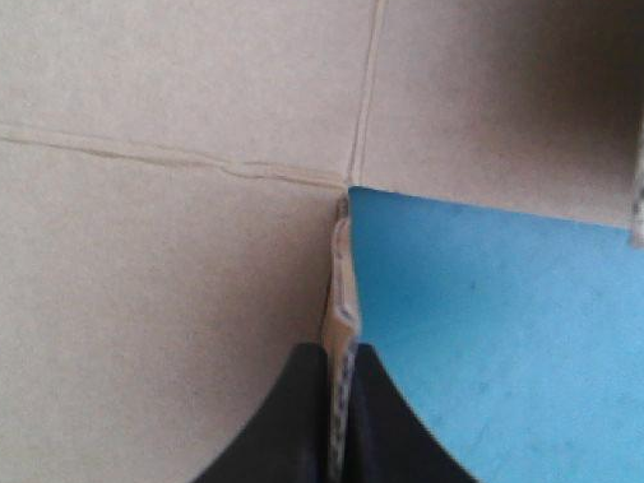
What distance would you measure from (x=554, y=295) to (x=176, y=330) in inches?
4.13

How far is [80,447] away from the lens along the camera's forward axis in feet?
0.604

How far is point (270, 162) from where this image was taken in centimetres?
16.9

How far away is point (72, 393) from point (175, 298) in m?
0.041

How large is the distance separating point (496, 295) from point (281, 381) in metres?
0.090

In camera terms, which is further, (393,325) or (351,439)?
(393,325)

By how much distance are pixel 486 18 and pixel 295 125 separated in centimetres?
5.6

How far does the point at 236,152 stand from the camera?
0.169 metres

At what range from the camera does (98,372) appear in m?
0.181

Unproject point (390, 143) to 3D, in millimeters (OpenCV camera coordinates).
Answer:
(18, -26, 167)

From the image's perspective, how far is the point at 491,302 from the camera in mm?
174

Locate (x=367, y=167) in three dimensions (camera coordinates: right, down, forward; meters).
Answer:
(0.012, -0.020, 0.168)

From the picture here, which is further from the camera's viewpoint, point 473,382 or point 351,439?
point 473,382

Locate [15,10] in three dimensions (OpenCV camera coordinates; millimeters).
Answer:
(-79, -60, 163)

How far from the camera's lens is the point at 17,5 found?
0.163 metres

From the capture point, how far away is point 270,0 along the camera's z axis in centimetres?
16.1

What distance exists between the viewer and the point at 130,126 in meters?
0.169

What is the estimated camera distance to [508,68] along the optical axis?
163 millimetres

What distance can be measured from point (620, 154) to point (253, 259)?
102mm

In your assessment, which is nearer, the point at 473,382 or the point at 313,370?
the point at 313,370

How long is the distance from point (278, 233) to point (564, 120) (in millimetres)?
81
